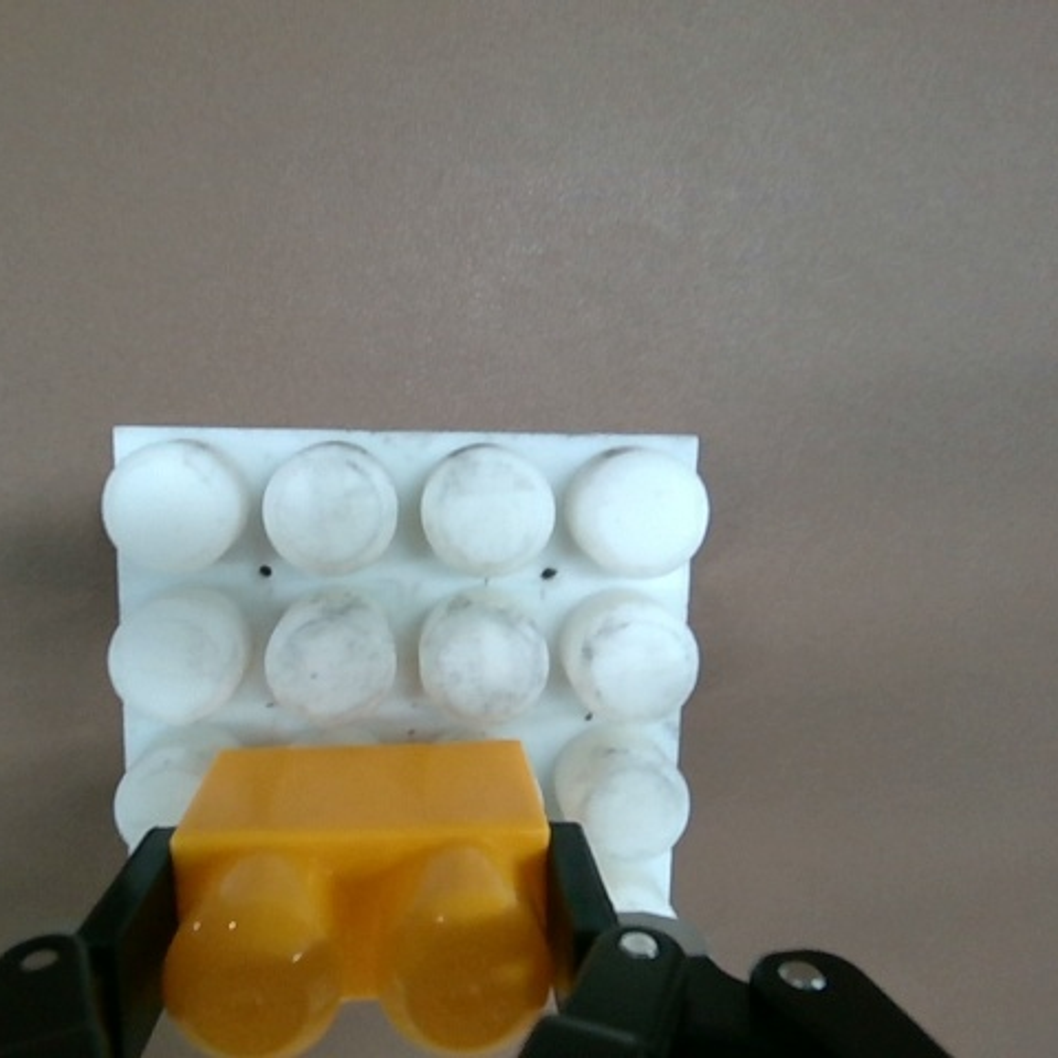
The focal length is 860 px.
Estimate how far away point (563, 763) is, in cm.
18.9
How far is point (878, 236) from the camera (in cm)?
18.7
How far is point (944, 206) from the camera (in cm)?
18.7
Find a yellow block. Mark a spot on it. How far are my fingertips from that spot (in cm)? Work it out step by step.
Where the fingertips would meet: pixel (367, 861), depth ≈ 16.4 cm
Yellow block: pixel (366, 884), depth ≈ 13.9 cm
Ahead = object depth − fingertip depth = 13.9 − 16.4 = -2.5 cm
Right of the fingertips ≈ 0.1 cm
Down from the fingertips ≈ -0.6 cm
Straight-line distance = √(ahead² + right² + down²) = √((-2.5)² + 0.1² + (-0.6)²) = 2.6 cm
